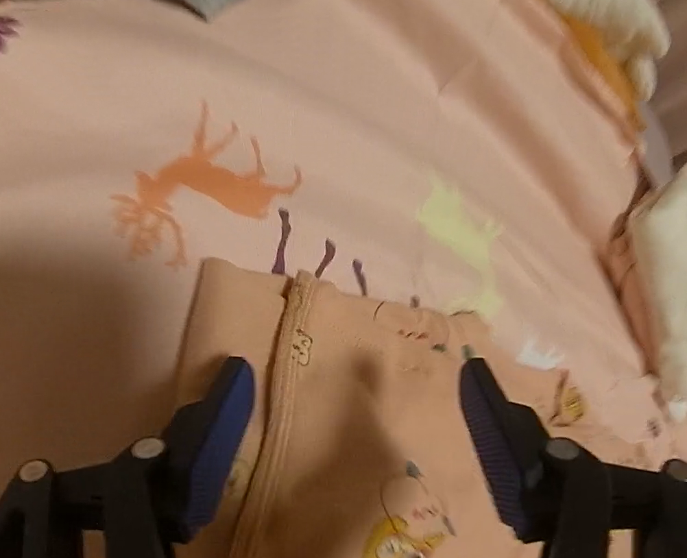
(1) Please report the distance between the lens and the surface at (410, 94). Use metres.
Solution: 0.273
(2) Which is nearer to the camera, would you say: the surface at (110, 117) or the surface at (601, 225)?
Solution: surface at (110, 117)
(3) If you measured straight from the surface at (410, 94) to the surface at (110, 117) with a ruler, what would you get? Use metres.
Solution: 0.206
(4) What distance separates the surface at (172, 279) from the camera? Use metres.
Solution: 0.132
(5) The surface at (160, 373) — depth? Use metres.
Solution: 0.119
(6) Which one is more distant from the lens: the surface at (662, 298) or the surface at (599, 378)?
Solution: surface at (662, 298)
